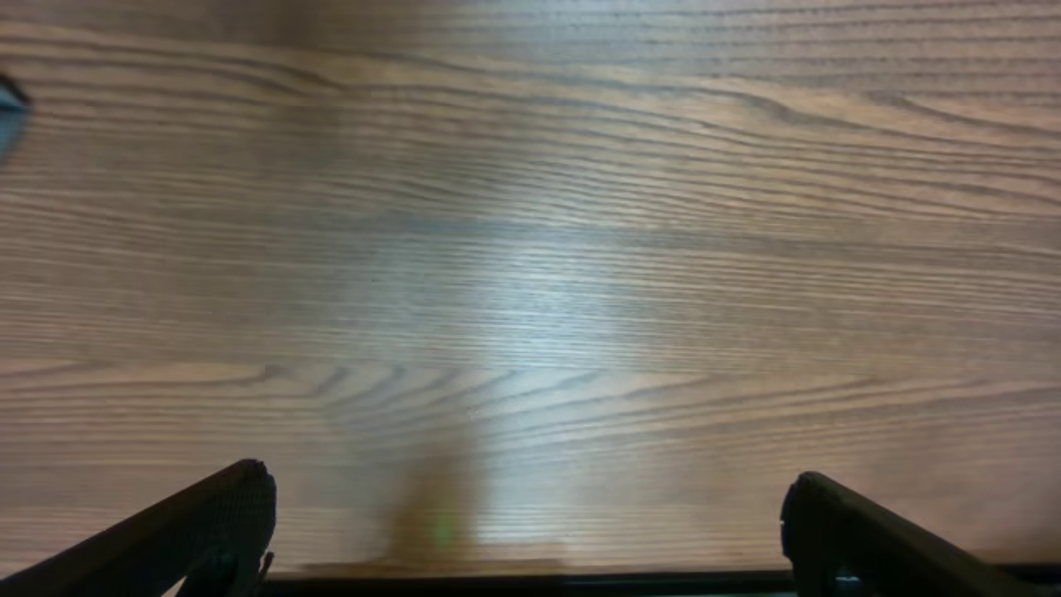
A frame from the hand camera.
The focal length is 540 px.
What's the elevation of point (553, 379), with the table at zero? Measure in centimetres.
It's 0.0 cm up.
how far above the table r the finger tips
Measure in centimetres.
The tips are 17.5 cm up.
